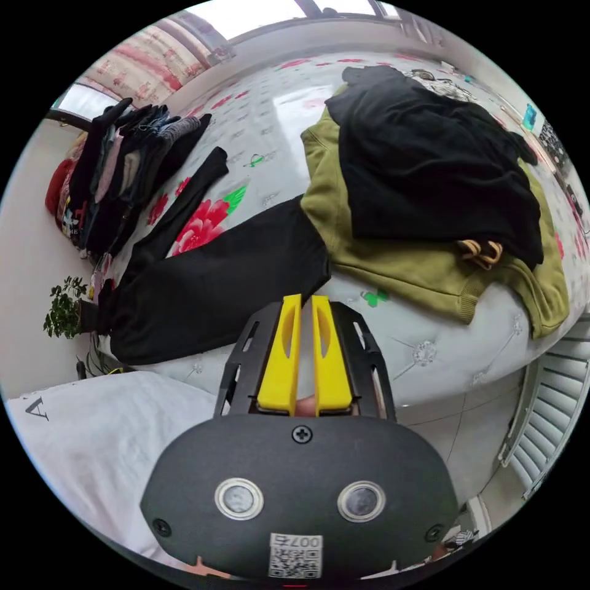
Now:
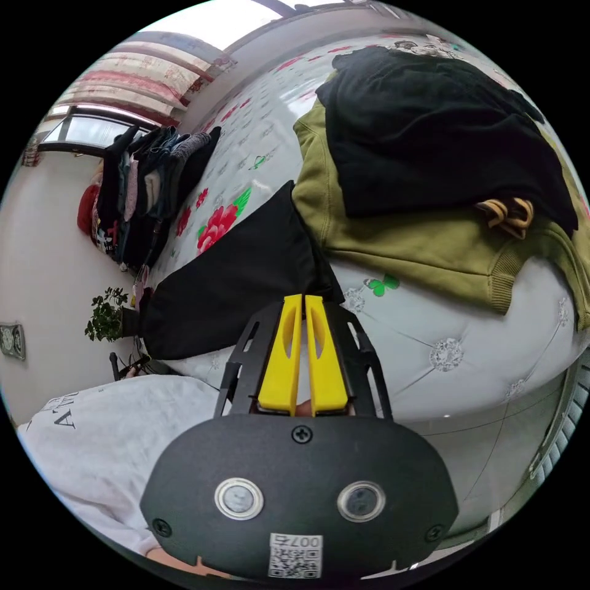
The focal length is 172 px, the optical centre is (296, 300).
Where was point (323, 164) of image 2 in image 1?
[335, 182]
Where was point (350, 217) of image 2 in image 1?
[355, 237]
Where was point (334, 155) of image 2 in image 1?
[345, 175]
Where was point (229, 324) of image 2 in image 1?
[217, 326]
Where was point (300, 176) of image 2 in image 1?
[310, 188]
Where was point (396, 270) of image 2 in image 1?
[388, 286]
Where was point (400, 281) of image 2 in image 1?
[390, 295]
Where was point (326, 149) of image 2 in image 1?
[338, 168]
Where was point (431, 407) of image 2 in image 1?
[413, 394]
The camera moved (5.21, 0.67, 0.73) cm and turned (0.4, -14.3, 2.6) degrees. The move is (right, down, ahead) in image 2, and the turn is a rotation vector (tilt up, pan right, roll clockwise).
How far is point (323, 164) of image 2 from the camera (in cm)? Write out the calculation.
In image 1: (335, 182)
Lens distortion: too large to triangulate
Depth ≈ 15.4 cm
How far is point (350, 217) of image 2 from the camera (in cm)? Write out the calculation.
In image 1: (355, 237)
Lens distortion: too large to triangulate
Depth ≈ 14.7 cm
